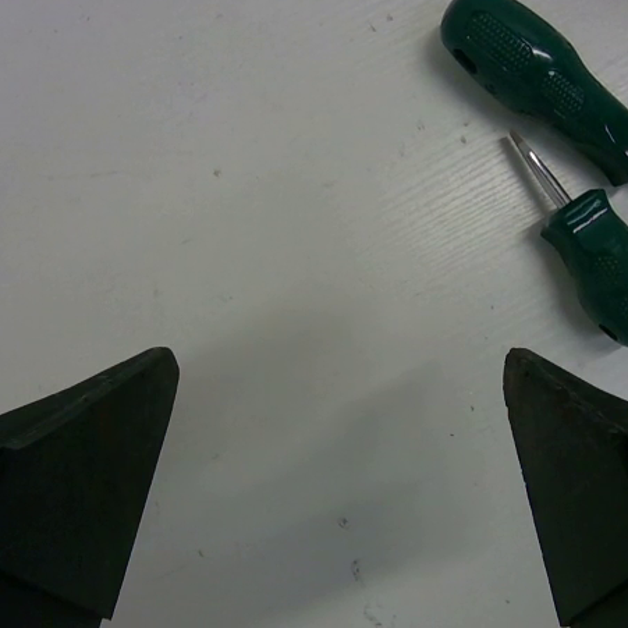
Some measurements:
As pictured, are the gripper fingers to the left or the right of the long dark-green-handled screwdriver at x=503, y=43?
left
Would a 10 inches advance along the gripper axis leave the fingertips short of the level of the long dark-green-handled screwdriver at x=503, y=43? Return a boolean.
False
